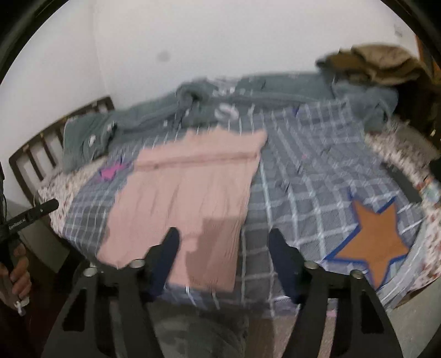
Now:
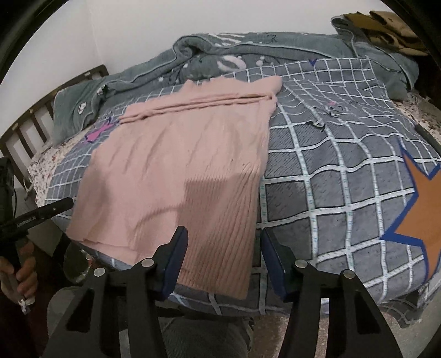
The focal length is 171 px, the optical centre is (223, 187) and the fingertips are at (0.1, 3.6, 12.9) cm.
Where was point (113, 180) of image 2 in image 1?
[141, 223]
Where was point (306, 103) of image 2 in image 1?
[281, 162]
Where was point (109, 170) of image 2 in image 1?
[136, 214]
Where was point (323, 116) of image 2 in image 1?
[290, 176]
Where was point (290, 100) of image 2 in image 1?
[270, 157]
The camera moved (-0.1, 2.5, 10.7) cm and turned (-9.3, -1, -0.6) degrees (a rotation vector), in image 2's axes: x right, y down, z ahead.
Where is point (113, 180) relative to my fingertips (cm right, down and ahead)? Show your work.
In image 1: (141, 223)
Lens distortion: too large to triangulate
Depth by eye ~ 19.8 cm
Right of the camera ~ -15.1 cm
Down from the camera ~ -1.0 cm
From the fingertips = (right, down, depth) - fingertips = (-15.1, -1.0, 19.8) - (0.1, 3.6, 12.9) = (-15.2, -4.6, 6.9) cm
Between the fingers? no
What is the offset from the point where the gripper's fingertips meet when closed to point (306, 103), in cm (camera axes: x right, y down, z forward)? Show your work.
In image 1: (281, 162)
Lens distortion: too large to triangulate
Depth by eye ~ 23.2 cm
Right of the camera ~ 13.7 cm
Down from the camera ~ -14.0 cm
From the fingertips = (right, down, depth) - fingertips = (13.7, -14.0, 23.2) - (0.1, 3.6, 12.9) = (13.6, -17.6, 10.3) cm
Between the fingers? no
